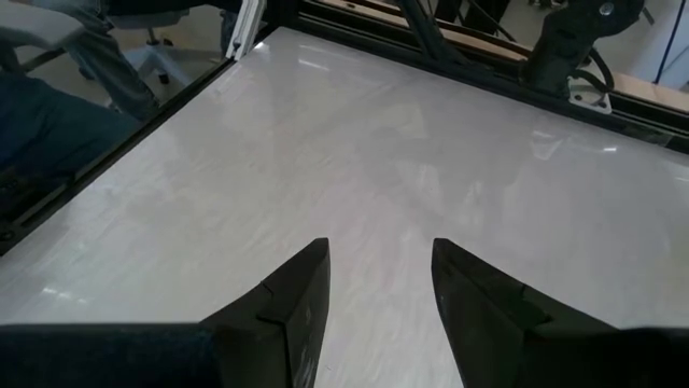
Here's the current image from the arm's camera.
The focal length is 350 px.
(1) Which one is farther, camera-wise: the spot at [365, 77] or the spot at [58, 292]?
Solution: spot at [365, 77]
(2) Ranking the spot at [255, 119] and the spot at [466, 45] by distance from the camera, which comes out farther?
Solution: spot at [466, 45]
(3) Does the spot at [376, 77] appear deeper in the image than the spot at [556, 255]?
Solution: yes
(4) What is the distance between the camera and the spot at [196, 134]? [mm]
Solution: 339
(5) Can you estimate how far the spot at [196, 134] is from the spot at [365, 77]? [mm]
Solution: 219
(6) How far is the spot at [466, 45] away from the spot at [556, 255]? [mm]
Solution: 325
